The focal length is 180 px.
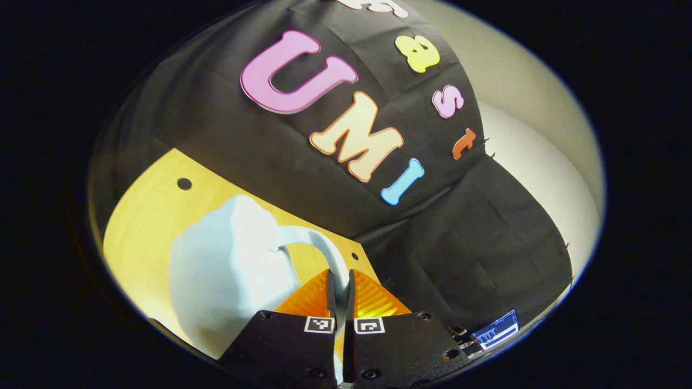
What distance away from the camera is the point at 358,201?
74.6 cm

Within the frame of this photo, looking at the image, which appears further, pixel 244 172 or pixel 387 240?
pixel 387 240

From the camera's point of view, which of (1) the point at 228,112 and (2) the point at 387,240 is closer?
(1) the point at 228,112

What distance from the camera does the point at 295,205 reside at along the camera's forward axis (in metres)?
0.685

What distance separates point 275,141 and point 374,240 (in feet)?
2.719

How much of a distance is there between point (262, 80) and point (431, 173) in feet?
2.634

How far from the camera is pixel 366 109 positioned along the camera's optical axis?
1.570 ft

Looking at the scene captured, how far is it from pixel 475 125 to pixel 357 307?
0.963 m

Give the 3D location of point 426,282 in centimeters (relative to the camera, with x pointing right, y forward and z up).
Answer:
(51.2, 87.8, -59.6)

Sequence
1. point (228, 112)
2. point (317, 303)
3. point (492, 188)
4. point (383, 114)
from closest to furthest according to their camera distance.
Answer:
1. point (317, 303)
2. point (228, 112)
3. point (383, 114)
4. point (492, 188)

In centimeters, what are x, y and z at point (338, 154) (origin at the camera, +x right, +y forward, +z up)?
(-2.2, 57.9, 17.2)

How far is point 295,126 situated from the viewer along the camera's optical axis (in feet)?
1.533

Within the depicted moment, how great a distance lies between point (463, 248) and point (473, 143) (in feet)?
2.191

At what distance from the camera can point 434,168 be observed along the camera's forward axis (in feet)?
2.396

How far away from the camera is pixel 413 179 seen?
2.458 ft

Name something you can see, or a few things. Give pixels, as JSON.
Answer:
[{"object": "suitcase handle", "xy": [319, 246]}, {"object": "wooden table", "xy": [143, 227]}, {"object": "light blue suitcase", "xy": [227, 270]}]

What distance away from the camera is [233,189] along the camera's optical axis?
22.30 inches

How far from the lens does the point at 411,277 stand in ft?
2.943
